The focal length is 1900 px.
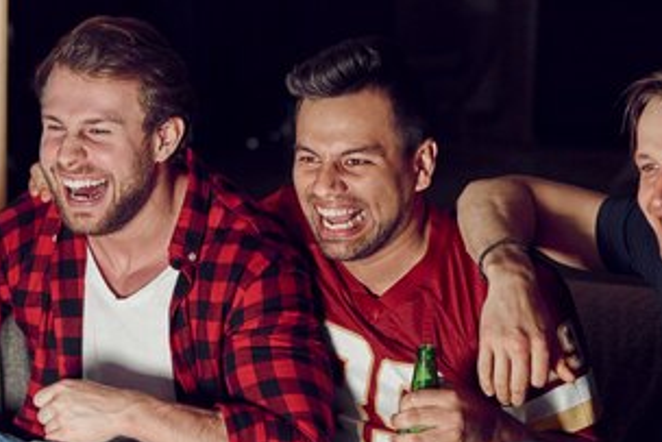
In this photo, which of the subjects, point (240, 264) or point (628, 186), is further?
point (628, 186)

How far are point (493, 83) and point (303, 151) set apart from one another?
5618 mm

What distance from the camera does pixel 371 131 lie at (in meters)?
2.40

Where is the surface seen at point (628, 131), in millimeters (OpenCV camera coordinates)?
(367, -110, 2369)

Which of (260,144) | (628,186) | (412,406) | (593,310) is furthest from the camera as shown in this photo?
(260,144)

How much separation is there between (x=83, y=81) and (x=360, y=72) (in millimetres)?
376

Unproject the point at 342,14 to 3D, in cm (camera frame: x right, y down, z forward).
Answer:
(4, -74, 687)

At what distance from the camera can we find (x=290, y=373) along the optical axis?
7.48 feet

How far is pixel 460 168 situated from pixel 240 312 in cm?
470

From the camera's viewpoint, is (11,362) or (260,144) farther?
(260,144)

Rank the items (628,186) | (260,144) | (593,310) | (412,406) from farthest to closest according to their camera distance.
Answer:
(260,144) > (628,186) > (593,310) > (412,406)

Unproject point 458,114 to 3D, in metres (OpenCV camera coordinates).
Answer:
(0.50, -0.42, 7.56)

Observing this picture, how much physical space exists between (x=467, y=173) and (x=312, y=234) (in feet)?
14.7

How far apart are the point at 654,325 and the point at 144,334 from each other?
0.68 meters

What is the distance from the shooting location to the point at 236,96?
22.0 feet

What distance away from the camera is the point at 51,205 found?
101 inches

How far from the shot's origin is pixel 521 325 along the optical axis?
2204 millimetres

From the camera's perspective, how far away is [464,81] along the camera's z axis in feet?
24.7

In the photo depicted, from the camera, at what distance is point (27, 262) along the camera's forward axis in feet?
8.37

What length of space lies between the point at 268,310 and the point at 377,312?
149 millimetres

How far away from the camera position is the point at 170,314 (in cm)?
245

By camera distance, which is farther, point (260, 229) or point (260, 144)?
point (260, 144)

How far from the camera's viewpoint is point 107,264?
251 cm
